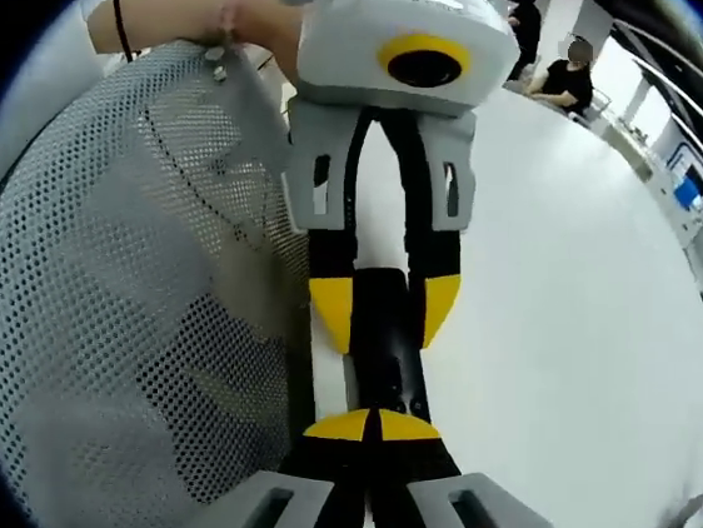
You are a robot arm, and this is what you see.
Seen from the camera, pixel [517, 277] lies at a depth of 19.0 centimetres.
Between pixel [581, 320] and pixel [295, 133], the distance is 26.7 centimetres.
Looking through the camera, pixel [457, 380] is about 14.4 centimetres away.
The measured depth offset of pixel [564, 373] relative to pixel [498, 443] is 2.5 centimetres.
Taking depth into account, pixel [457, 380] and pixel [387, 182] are 17.7 centimetres apart.
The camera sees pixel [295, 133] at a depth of 10.6 centimetres.
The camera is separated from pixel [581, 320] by 17.1 centimetres.
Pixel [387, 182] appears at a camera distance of 23.4 centimetres.
